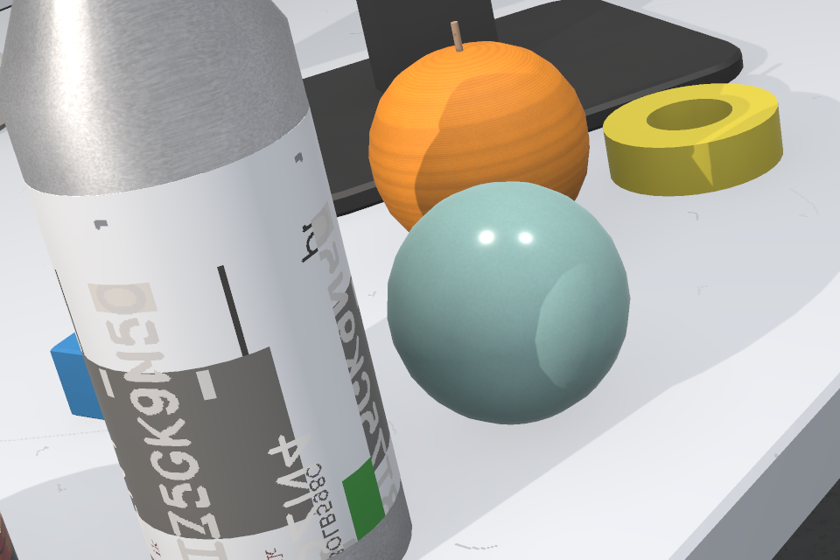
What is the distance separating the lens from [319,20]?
0.878 m

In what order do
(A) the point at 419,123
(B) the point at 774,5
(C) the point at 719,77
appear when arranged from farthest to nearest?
(B) the point at 774,5
(C) the point at 719,77
(A) the point at 419,123

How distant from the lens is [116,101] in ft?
0.973

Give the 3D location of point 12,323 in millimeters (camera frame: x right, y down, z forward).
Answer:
(-152, 16, 555)

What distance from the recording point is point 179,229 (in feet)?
1.013

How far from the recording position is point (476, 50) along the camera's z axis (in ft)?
1.647

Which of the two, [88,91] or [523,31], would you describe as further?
[523,31]

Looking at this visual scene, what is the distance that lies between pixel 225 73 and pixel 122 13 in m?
0.023

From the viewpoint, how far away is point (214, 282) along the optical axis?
1.032 ft

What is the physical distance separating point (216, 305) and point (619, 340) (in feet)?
0.413

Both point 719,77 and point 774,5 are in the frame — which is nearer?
point 719,77

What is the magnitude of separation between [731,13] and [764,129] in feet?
0.679

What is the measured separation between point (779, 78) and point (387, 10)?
17.3 cm

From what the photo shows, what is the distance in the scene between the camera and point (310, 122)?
33.0cm

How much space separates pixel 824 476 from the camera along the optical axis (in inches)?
15.80

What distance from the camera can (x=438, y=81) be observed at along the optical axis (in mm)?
491

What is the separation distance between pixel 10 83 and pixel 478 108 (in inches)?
7.97

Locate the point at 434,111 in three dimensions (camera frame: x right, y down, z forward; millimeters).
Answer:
(5, -55, 486)

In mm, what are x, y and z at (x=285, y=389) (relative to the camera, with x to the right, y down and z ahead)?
(-30, 24, 329)

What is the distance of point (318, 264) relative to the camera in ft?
1.084

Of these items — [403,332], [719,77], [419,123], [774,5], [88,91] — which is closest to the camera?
[88,91]

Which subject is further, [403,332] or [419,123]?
[419,123]

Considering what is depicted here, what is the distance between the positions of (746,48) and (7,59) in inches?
17.00
